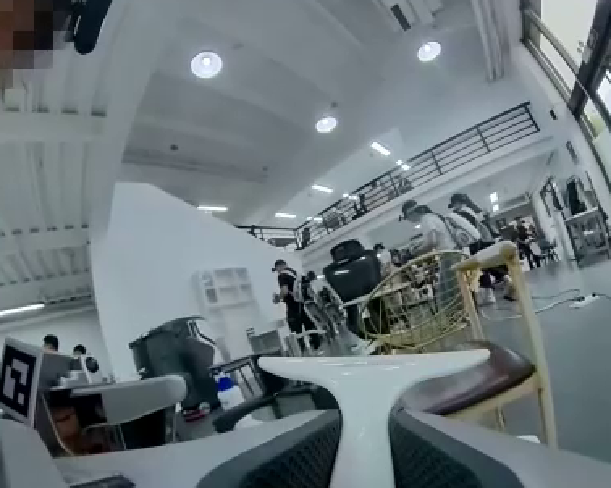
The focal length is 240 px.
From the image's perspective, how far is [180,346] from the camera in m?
2.320

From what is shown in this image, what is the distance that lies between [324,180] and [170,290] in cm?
544.7

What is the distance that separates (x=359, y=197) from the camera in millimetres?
6913

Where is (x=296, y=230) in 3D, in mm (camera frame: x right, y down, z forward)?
(-310, -472, 8524)

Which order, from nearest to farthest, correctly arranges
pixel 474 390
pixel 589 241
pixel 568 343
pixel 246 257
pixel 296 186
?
pixel 474 390 → pixel 568 343 → pixel 589 241 → pixel 246 257 → pixel 296 186

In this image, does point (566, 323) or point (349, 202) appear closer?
point (566, 323)

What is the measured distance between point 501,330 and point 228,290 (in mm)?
3972

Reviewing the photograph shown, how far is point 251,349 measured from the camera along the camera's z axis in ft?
12.331

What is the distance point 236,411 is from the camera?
25.3 centimetres

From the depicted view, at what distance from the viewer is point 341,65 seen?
5005mm

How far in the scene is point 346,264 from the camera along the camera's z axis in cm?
195.8

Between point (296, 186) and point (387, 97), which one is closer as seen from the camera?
point (387, 97)

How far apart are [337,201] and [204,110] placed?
4.290m

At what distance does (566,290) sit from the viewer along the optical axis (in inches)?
63.36

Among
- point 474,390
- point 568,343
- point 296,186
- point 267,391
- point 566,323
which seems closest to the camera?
point 267,391

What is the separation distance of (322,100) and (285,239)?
4.236 metres

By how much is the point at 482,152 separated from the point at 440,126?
1.228 metres

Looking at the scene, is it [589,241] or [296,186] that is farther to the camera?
[296,186]

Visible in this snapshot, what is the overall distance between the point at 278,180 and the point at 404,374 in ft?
28.507

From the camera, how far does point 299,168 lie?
308.64 inches

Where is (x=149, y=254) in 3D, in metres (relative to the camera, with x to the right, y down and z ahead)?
(-2.354, 0.096, 3.564)

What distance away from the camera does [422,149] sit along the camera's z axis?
5.545 m

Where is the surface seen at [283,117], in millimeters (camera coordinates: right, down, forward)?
(-662, -3304, 6299)
